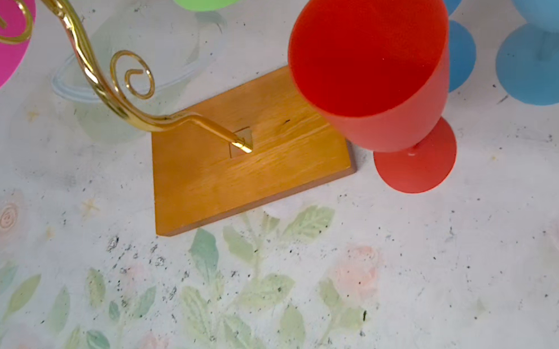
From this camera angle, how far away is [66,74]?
0.589 meters

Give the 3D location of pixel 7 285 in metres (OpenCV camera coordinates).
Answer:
(-0.314, 0.123, 0.536)

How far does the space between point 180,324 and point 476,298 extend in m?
0.281

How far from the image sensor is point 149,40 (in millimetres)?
529

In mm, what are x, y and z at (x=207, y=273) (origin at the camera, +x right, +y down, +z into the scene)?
(-65, 92, 401)

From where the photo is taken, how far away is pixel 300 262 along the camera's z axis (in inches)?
13.94

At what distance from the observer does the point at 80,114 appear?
1.816 ft

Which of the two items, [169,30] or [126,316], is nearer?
[126,316]

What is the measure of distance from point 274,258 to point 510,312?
8.23 inches

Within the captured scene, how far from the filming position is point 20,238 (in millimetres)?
545

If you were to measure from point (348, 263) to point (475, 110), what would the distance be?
0.169m

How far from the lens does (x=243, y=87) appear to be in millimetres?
409

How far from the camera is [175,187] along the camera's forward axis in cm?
41.9

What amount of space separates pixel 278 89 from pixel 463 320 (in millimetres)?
260

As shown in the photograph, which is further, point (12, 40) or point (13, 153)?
point (13, 153)

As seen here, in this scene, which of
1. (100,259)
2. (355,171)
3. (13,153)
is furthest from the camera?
(13,153)

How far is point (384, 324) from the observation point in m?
0.303

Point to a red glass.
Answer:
(375,65)
